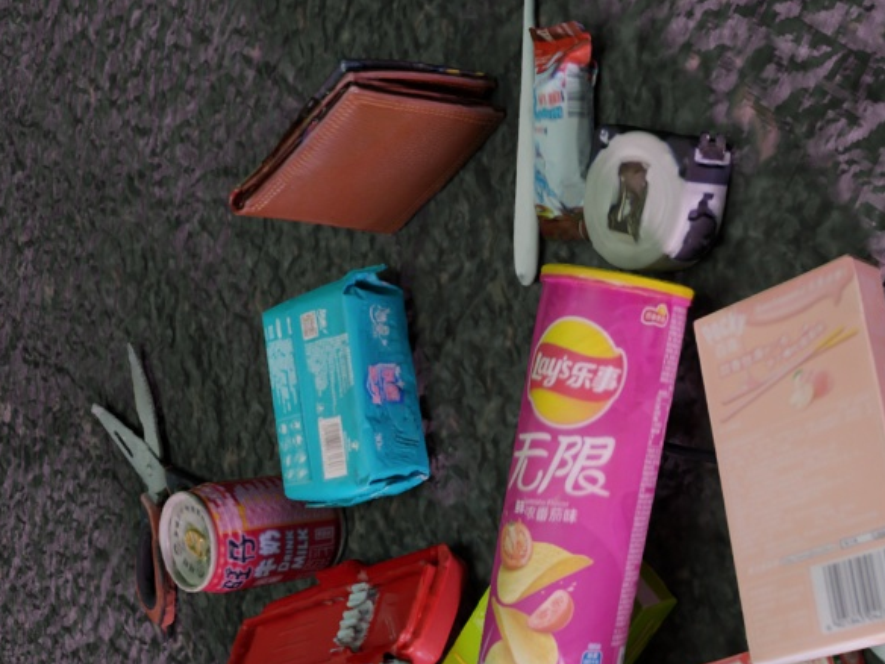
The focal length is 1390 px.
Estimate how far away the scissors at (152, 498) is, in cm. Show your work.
Opposite edges: (125, 345), (165, 635)
Physical size across the line of sight ~ 20.8 cm
Size in the image = sqrt((165 - 125)**2 + (635 - 345)**2) = 293 px
Depth = focal length * physical size / size in the image = 1390 * 20.8 / 293 = 98.7 cm
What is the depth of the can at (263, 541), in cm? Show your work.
Opposite edges: (159, 546), (346, 525)
Physical size across the line of sight ~ 11.4 cm
Size in the image = sqrt((346 - 159)**2 + (546 - 525)**2) = 188 px
Depth = focal length * physical size / size in the image = 1390 * 11.4 / 188 = 84.3 cm
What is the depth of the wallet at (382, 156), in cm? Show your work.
Opposite edges: (231, 211), (496, 82)
Physical size across the line of sight ~ 15.5 cm
Size in the image = sqrt((496 - 231)**2 + (211 - 82)**2) = 295 px
Depth = focal length * physical size / size in the image = 1390 * 15.5 / 295 = 73.0 cm
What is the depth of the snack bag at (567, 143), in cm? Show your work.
Opposite edges: (563, 22), (566, 239)
Physical size across the line of sight ~ 10.6 cm
Size in the image = sqrt((566 - 563)**2 + (239 - 22)**2) = 217 px
Depth = focal length * physical size / size in the image = 1390 * 10.6 / 217 = 67.9 cm
